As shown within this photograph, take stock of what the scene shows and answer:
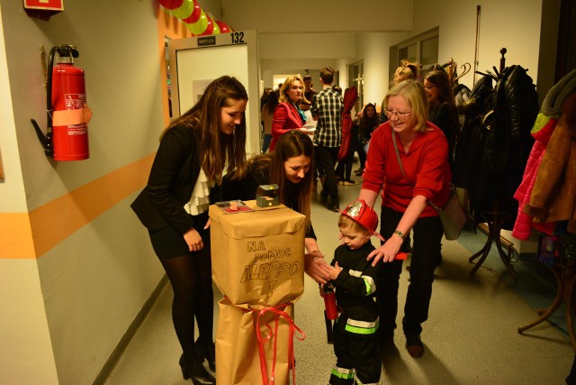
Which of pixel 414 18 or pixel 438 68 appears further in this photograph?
pixel 414 18

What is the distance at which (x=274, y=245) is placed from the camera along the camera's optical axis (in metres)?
1.22

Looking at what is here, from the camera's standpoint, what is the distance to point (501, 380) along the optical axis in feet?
6.79

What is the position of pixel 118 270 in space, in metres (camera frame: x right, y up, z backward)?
(-0.83, -0.38, -2.26)

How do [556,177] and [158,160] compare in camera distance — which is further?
[556,177]

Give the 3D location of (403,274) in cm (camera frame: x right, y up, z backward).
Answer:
(82, -58, -326)

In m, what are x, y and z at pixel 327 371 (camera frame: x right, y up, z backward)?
(0.18, -0.82, -2.12)

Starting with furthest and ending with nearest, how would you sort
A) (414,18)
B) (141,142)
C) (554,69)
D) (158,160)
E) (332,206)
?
(414,18) → (332,206) → (554,69) → (141,142) → (158,160)

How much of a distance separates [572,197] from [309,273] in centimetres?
123

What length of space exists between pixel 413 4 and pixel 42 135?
5.55m

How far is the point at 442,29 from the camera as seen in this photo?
16.8 ft

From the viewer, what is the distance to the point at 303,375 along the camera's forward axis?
82.6 inches

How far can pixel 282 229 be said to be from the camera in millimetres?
1222

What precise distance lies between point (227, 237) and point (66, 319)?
36.6 inches

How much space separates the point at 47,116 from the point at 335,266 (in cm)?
114

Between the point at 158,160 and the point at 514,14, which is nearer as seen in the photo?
the point at 158,160

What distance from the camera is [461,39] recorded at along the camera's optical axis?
463cm

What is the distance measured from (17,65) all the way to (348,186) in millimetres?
5168

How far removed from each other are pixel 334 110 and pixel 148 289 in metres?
2.86

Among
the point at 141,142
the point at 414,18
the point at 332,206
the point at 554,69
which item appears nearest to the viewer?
the point at 141,142

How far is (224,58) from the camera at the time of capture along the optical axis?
318 cm

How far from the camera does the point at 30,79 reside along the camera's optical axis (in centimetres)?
151

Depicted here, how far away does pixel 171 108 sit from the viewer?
3.41 m
